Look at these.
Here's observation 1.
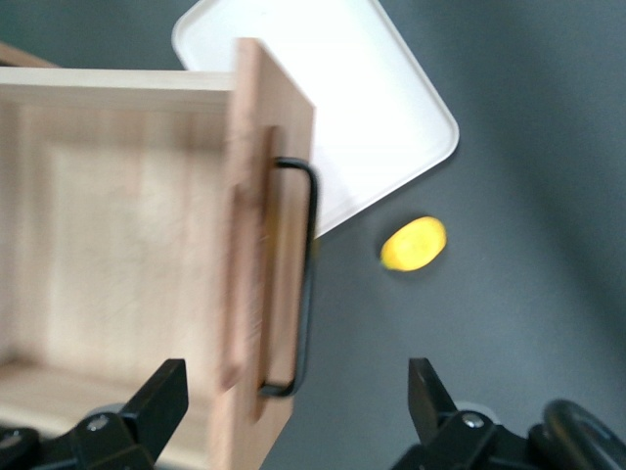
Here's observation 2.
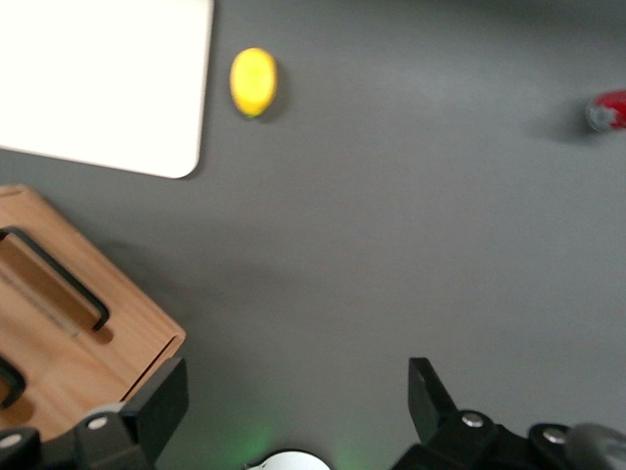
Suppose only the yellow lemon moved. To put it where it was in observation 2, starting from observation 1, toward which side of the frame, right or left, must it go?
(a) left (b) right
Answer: a
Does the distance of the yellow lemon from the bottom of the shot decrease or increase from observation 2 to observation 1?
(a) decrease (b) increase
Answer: a
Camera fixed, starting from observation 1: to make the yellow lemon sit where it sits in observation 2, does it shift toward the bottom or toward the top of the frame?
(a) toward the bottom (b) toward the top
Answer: b
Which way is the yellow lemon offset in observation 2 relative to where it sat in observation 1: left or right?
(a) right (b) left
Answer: b
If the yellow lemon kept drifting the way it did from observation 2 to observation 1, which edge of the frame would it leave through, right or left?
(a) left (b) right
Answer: b
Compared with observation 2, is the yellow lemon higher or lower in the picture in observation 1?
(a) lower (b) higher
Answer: a
